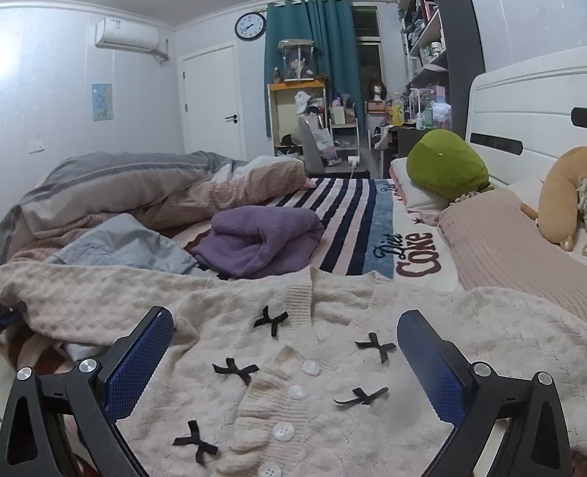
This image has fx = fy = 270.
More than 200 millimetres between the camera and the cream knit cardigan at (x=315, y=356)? yep
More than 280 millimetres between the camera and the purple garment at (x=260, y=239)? yep
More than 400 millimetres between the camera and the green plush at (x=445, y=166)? yep
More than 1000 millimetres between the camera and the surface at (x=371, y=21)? yep
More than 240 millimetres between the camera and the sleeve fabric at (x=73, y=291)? yep
